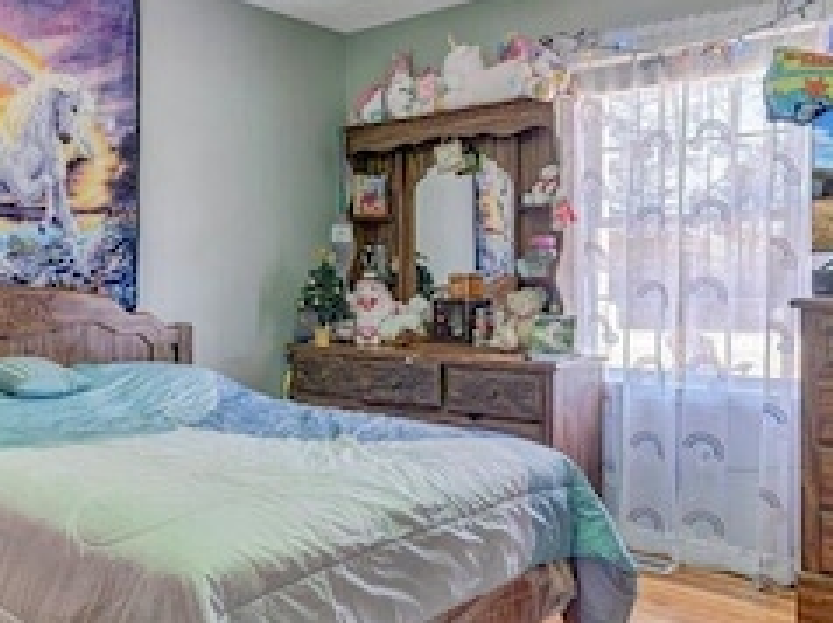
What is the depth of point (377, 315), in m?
4.496
